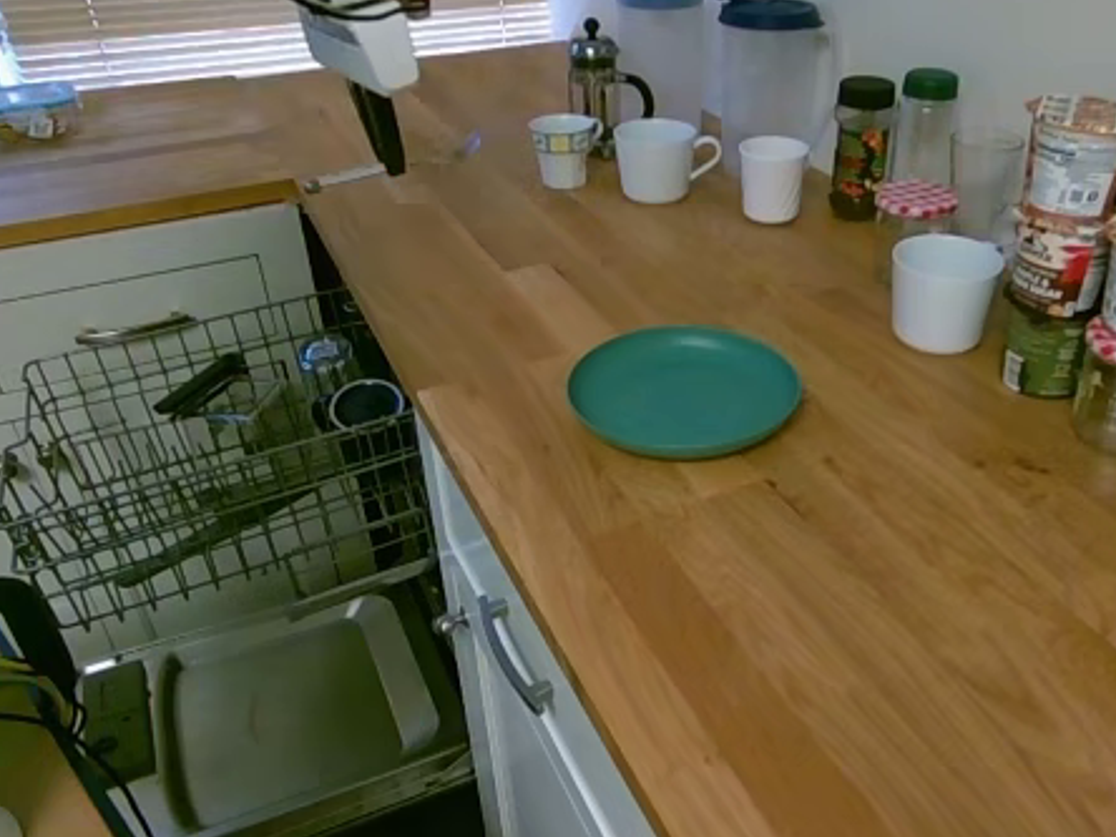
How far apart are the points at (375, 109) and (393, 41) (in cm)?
10.7
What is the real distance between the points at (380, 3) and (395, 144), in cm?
16.1
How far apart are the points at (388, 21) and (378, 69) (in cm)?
4.1
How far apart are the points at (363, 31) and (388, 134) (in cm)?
14.1
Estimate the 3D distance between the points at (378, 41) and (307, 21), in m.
0.169
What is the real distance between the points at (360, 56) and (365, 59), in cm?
0.4
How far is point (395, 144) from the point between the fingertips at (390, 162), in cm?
2.5
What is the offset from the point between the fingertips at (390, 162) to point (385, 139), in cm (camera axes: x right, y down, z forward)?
0.3, -1.5, -2.8
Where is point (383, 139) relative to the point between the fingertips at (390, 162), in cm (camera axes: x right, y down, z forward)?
0.1, -1.5, -3.0
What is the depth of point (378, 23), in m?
0.843
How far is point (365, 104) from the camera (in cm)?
93.8
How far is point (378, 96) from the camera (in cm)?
94.0
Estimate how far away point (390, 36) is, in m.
0.851
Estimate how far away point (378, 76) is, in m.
0.857
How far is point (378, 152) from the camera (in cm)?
97.8
